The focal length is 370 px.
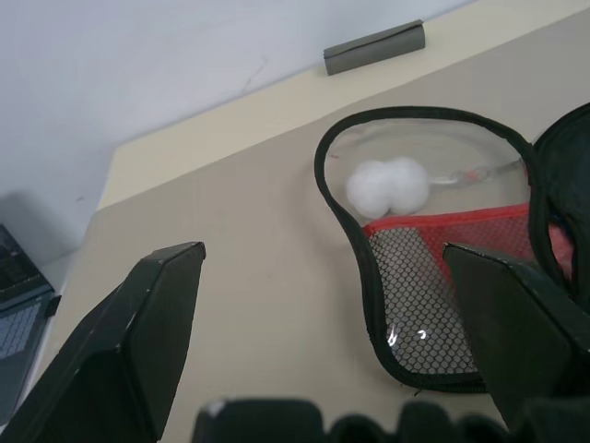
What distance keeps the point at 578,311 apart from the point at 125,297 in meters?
0.08

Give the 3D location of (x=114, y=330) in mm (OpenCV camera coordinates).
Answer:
(-30, 18, 60)

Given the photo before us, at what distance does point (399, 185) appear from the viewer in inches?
10.84

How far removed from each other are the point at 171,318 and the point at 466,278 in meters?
0.07

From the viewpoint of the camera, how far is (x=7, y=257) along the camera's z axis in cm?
63.5

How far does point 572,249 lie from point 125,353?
0.805ft

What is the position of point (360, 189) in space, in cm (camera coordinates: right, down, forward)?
(5.0, -2.8, 27.9)

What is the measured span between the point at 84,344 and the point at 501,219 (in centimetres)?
25.5

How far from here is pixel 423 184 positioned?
280 millimetres

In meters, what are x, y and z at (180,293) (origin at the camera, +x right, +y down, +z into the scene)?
(-0.026, 0.016, 0.082)

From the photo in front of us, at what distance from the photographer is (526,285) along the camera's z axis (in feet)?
0.23

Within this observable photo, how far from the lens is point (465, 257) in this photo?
0.310ft

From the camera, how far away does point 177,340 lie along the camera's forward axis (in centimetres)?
8.0

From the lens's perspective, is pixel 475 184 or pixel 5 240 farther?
pixel 5 240

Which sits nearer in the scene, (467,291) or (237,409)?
(237,409)

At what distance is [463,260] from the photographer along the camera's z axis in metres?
0.10

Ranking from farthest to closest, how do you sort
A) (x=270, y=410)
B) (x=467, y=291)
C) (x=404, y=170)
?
(x=404, y=170)
(x=467, y=291)
(x=270, y=410)

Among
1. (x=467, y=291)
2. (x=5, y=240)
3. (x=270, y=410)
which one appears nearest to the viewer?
(x=270, y=410)

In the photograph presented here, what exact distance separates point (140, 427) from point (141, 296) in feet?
0.08

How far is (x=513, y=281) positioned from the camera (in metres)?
0.07

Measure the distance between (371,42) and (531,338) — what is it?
0.56m

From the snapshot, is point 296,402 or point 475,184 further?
point 475,184

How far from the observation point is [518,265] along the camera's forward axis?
0.08 meters
